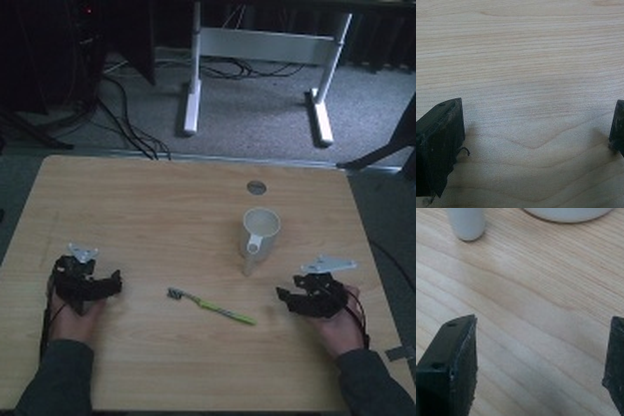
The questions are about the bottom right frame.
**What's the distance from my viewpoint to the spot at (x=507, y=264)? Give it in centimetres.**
16.3 centimetres

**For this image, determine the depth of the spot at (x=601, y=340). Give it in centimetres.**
14.3 centimetres

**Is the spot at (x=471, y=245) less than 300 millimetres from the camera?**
yes

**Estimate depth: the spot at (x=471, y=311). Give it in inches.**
5.9 inches

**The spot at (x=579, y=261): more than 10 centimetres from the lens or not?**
yes

